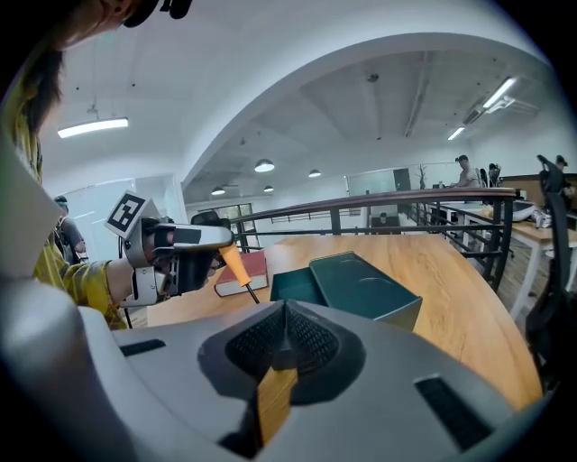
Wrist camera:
### Which is nearer to us in this shot, point x=336, y=326 or point x=185, y=156?
Point x=336, y=326

### Where along the depth axis is point x=324, y=202, counting from the camera? I need it in metres.
~0.98 m

### So how far away from us is point x=251, y=157 in this picture? I need it in metres.
~4.24 m

### Say which is more distant from the camera: point x=393, y=188 or point x=332, y=168.
Point x=332, y=168

### Estimate the real-world distance between point x=185, y=156 and point x=324, y=202. I need it in metres.
~3.30 m

### What distance separates point x=223, y=139 from the camera? I need it in metres.
~1.62 m

